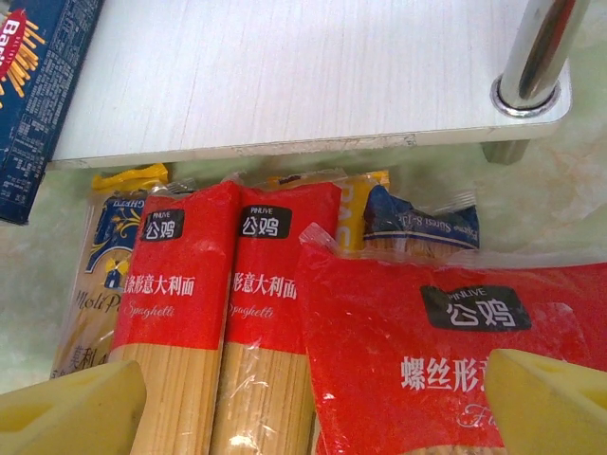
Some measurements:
**Question:** Is the blue-topped packet left or right of the fingertips from this viewpoint?
**Answer:** right

**Question:** Seen in this image, does the wide red bag at (401,336) lie right or left of the gripper?
**Answer:** right

**Question:** Relative to the photo, should the blue-topped packet be pushed down or up so it arrives at the wide red bag at (401,336)?
**Answer:** down

